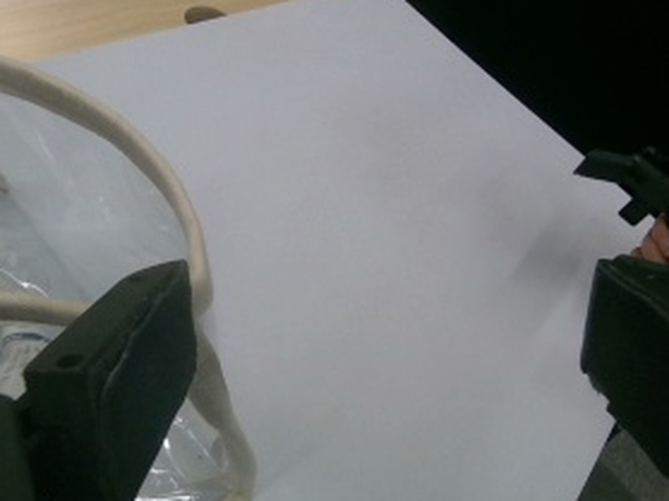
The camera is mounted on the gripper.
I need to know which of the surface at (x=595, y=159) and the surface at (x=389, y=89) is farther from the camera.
the surface at (x=389, y=89)
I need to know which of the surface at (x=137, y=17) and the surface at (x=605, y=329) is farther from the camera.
the surface at (x=137, y=17)
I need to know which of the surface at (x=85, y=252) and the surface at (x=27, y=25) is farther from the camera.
the surface at (x=27, y=25)
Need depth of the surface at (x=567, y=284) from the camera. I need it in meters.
0.468 metres
